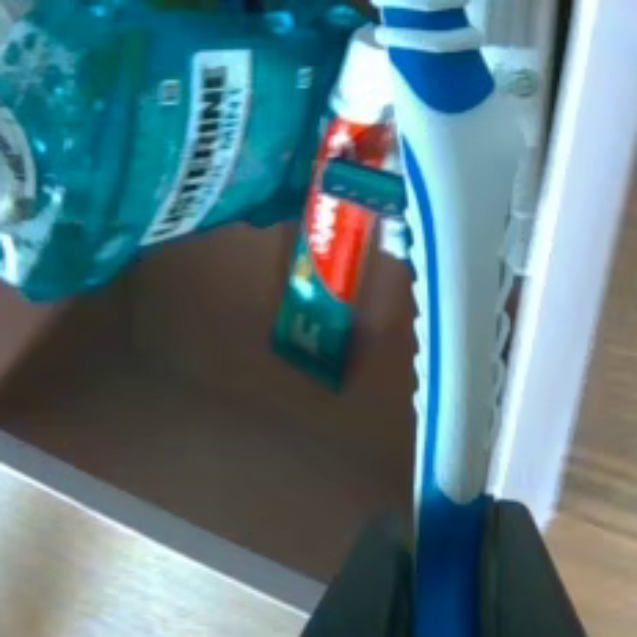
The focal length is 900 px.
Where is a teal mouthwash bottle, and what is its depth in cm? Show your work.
Pixel: (130, 139)
Opposite edges: (41, 0), (132, 258)
Size in pixels = √((132 − 41)² + (258 − 0)²) = 274 px
Physical size ≈ 6.6 cm
Distance = focal length × physical size ÷ size in pixels = 900 × 6.6 ÷ 274 = 21.7 cm
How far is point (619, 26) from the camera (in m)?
0.211
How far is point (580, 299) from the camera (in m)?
0.263
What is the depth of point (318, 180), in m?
0.281
